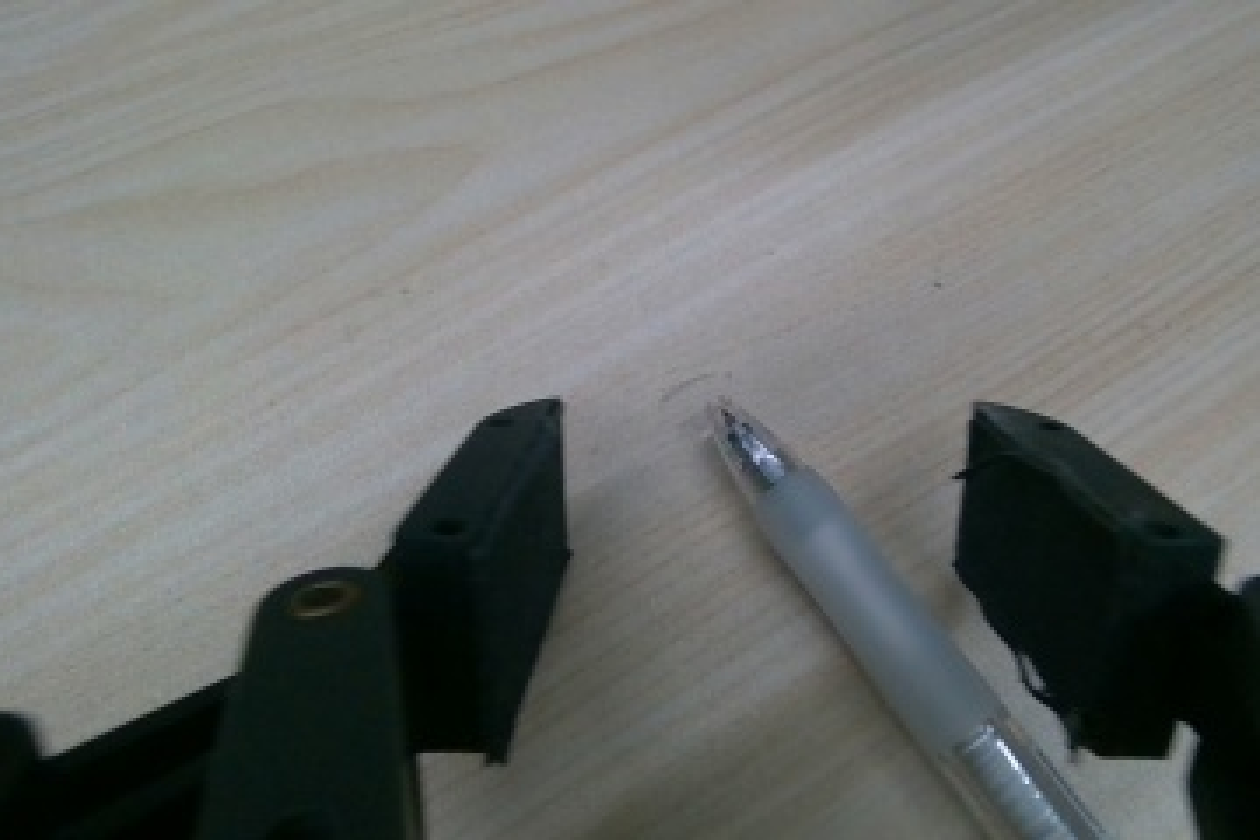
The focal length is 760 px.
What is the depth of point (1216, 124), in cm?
15.0
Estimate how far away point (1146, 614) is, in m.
0.067
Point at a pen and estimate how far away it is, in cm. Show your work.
Location: (932, 691)
Edges: (859, 658), (922, 608)
Size in pixels = √((922 − 859)² + (658 − 608)²) = 80 px
Physical size ≈ 1.1 cm
Depth = focal length × physical size ÷ size in pixels = 760 × 1.1 ÷ 80 = 10.5 cm
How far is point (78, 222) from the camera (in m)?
0.126
